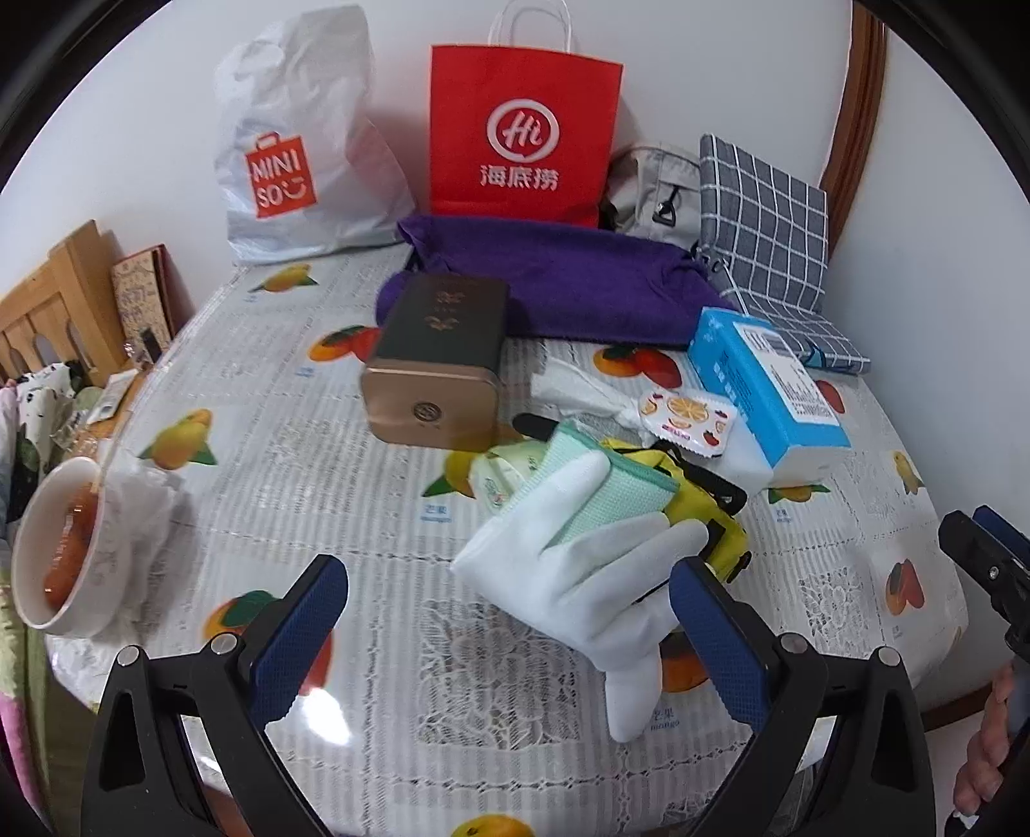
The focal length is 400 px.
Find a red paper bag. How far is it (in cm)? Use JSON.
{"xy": [521, 134], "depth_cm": 36.4}
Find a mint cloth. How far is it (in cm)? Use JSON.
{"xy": [605, 489], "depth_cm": 17.6}
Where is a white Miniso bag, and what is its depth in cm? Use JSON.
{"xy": [297, 141], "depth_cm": 27.2}
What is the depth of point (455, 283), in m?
0.27
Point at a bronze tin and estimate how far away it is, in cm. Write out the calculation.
Location: (438, 360)
Opposite edges: (369, 357), (499, 365)
Apparent size = √((499 − 369)² + (365 − 357)²) = 130 px
Physical size ≈ 7.5 cm
Depth = focal length × physical size / apparent size = 400 × 7.5 / 130 = 23.1 cm
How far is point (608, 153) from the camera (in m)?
0.38
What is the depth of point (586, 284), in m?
0.41
